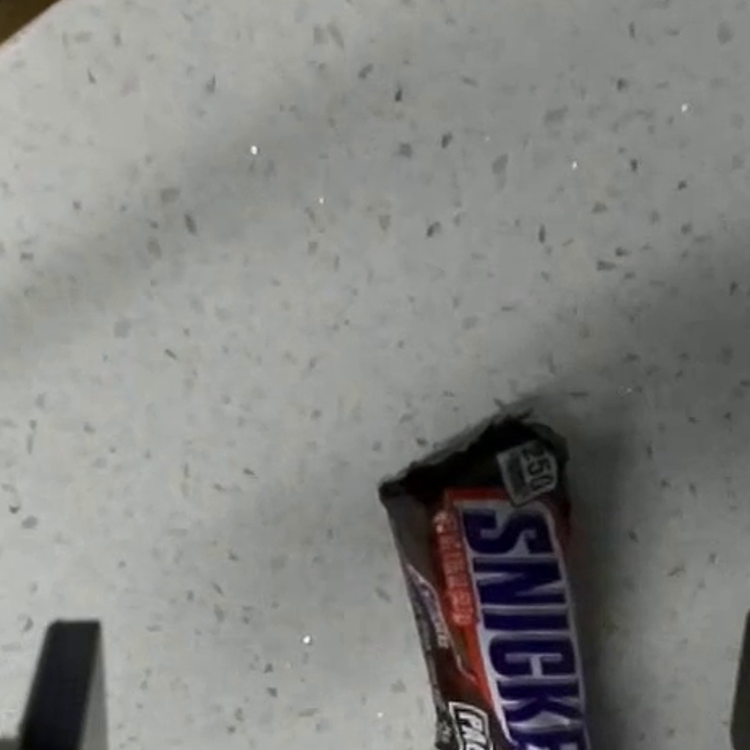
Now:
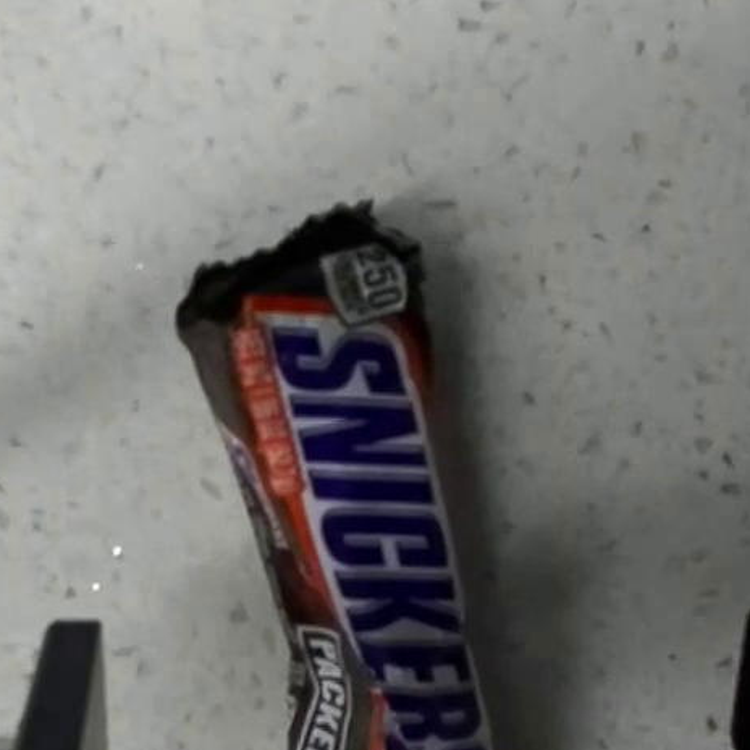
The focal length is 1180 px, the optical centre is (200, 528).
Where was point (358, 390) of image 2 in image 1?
[520, 552]
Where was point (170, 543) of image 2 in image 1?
[348, 634]
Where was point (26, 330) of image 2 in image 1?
[249, 476]
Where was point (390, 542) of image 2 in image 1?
[536, 658]
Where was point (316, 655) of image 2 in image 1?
[463, 724]
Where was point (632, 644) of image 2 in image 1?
[696, 713]
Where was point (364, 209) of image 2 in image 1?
[526, 415]
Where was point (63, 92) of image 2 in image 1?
[290, 304]
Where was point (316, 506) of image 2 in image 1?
[485, 634]
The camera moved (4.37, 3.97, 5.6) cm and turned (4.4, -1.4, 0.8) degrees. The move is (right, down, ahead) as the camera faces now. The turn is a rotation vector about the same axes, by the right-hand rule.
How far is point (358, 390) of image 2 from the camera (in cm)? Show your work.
In image 1: (520, 552)
Lens distortion: small
Corrected for the turn = (520, 552) rotated by (-4.4, 1.4, -0.8) degrees = (554, 639)
Shift in y = 639 - 390 = 249 px
Pixels from centre = 639 - 528 = 111 px
Depth = (focal length * move down - pixels from centre * move ahead) / shift = (1180 * 3.97 - 111 * 5.6) / 249 = (4684.6 - 621.6) / 249 = 4063 / 249 = 16.3 cm
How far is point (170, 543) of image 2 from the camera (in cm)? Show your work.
In image 1: (348, 634)
Lens distortion: small
Corrected for the turn = (348, 634) rotated by (-4.4, 1.4, -0.8) degrees = (381, 724)
Shift in x = 381 - 170 = 211 px
Pixels from centre = 381 - 200 = 181 px
Depth = (focal length * move right - pixels from centre * move ahead) / shift = (1180 * 4.37 - 181 * 5.6) / 211 = (5156.6 - 1013.6) / 211 = 4143 / 211 = 19.6 cm
